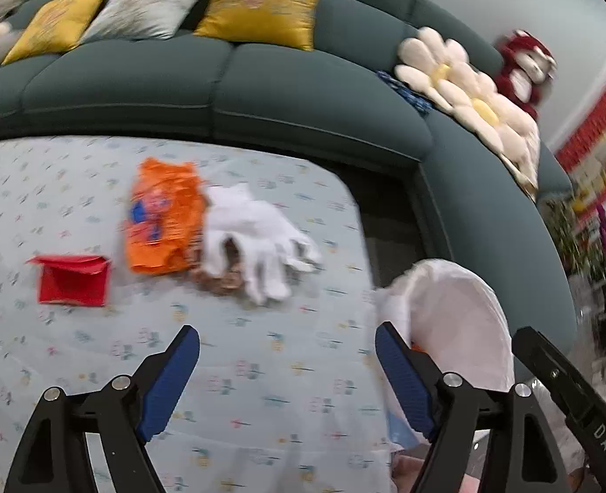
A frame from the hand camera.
Between the spot at (373, 92) and the spot at (205, 271), the lens is nearest to the spot at (205, 271).
The actual distance between the spot at (486, 79) and the spot at (491, 116) is close to 233 mm.
Seen from the camera, of the spot at (438, 117) and the spot at (159, 203) the further one is the spot at (438, 117).
The spot at (491, 116) sits 947 mm from the camera.
